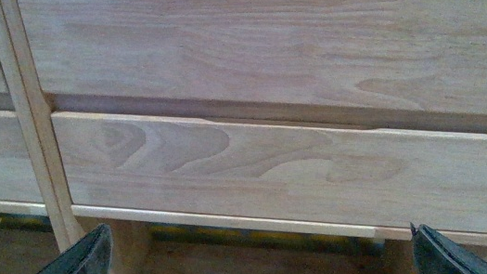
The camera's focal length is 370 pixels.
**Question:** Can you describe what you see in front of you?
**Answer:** I see the front of a piece of pale wooden furniture with wide horizontal panels that look like drawer fronts, a wooden upright on the left, and my dark gripper tips in the bottom corners.

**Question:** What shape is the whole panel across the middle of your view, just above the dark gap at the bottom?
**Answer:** A long, horizontal rectangle.

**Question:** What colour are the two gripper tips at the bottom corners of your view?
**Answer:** The gripper tips are black or very dark.

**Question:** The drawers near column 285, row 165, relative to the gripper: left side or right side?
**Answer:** right

